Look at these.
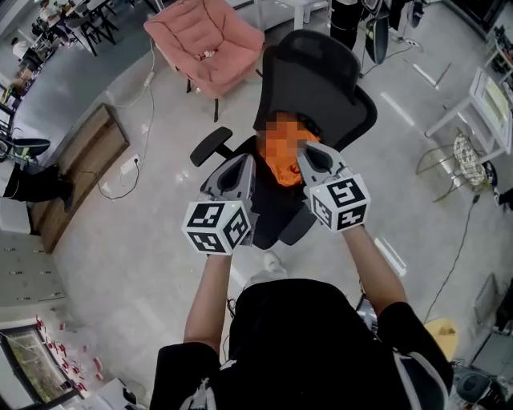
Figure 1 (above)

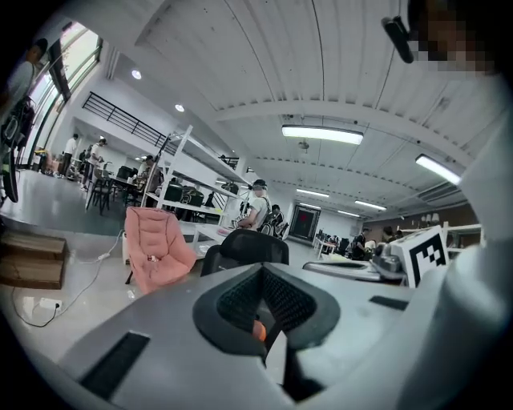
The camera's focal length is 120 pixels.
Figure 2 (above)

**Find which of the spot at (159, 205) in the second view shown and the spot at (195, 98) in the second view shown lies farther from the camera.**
the spot at (195, 98) in the second view shown

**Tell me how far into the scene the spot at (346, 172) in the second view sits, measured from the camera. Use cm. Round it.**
approximately 275 cm

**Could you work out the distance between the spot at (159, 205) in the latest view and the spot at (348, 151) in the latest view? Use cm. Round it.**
approximately 330 cm

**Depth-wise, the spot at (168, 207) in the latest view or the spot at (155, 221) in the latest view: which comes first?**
the spot at (155, 221) in the latest view

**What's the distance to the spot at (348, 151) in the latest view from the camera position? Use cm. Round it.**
approximately 205 cm

